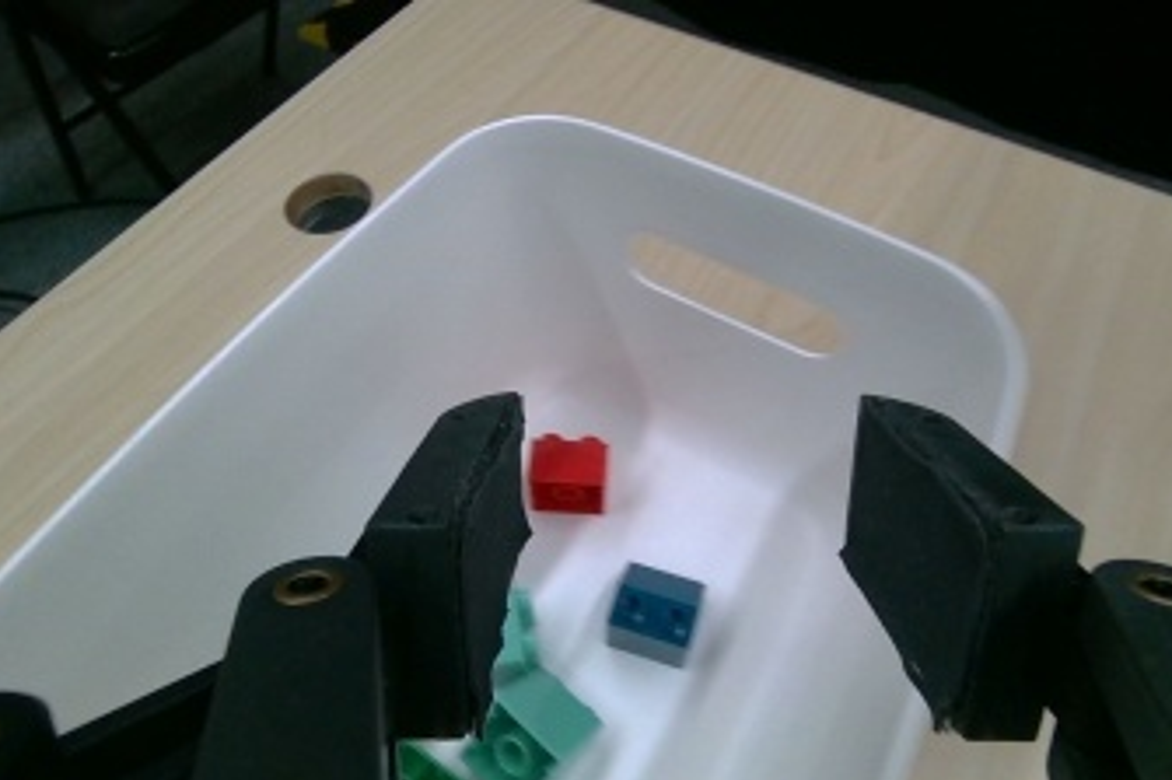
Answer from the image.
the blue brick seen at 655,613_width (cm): 3
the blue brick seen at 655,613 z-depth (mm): 276
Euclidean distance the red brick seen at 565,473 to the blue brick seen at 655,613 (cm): 7
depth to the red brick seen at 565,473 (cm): 31
